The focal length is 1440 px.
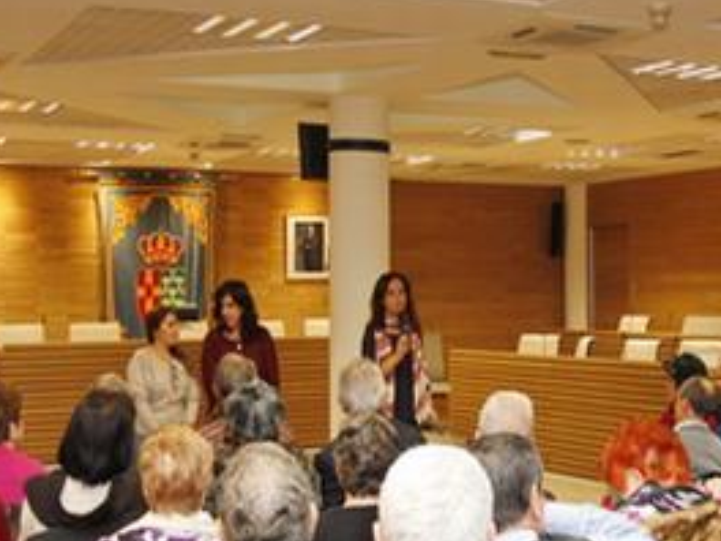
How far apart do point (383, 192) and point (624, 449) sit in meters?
6.30

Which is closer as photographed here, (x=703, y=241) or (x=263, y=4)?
(x=263, y=4)

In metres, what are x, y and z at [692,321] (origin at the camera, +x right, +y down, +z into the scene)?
(3.94, 0.59, 16.86)

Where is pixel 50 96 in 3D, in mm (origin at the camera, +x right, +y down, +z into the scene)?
(-2234, -1247, 10911)

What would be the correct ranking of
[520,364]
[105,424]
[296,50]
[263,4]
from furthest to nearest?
1. [520,364]
2. [296,50]
3. [263,4]
4. [105,424]

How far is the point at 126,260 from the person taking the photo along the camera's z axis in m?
17.2

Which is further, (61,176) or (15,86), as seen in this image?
(61,176)

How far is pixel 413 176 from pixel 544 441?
21.4ft

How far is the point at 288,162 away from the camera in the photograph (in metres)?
16.4

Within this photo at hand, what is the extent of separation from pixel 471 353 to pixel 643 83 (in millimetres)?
4804

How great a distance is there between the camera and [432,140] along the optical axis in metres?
14.1

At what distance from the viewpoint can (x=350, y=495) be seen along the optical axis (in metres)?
4.42

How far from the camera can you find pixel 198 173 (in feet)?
57.7

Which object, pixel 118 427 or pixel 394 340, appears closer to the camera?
pixel 118 427

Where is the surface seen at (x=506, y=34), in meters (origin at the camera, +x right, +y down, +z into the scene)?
(0.81, -1.30, 8.02)

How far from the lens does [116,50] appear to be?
8830 mm

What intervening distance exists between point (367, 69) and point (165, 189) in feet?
26.1

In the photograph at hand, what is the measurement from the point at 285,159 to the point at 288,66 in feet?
21.9

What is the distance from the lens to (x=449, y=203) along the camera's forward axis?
1962cm

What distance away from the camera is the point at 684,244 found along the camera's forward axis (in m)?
18.1

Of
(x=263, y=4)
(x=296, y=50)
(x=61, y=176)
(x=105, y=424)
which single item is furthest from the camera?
(x=61, y=176)

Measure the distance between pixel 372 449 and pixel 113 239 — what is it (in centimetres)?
1317

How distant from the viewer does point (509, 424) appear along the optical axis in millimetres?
4939
